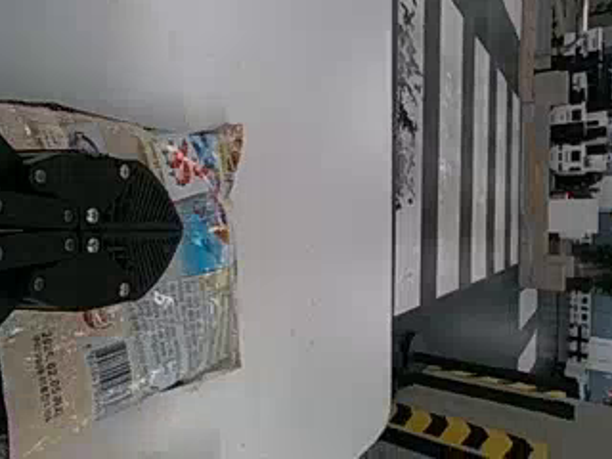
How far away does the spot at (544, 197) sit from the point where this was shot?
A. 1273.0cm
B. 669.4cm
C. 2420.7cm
B
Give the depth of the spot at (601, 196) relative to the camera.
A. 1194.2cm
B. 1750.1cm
A
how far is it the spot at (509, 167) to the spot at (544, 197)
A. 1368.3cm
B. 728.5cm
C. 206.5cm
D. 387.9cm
C
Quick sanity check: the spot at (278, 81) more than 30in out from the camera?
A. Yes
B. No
B
